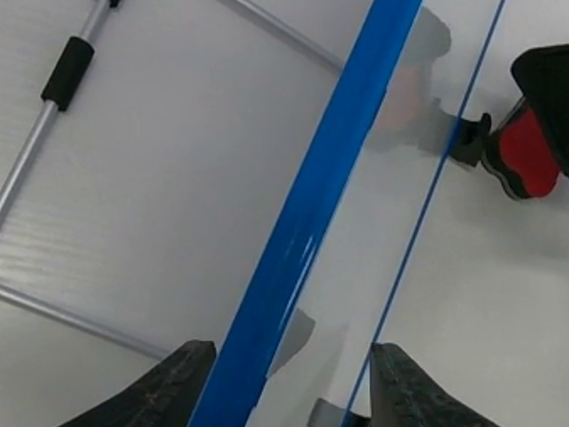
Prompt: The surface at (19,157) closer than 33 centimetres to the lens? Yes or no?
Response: Yes

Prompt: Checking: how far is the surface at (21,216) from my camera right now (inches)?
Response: Roughly 9.7 inches from the viewpoint.

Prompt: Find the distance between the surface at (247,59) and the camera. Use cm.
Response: Close to 29.2 centimetres.

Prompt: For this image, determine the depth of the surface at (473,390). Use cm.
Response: About 31.0 centimetres.

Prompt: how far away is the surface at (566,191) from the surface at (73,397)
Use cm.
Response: My estimate is 26.8 centimetres.

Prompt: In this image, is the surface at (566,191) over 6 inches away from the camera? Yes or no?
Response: Yes

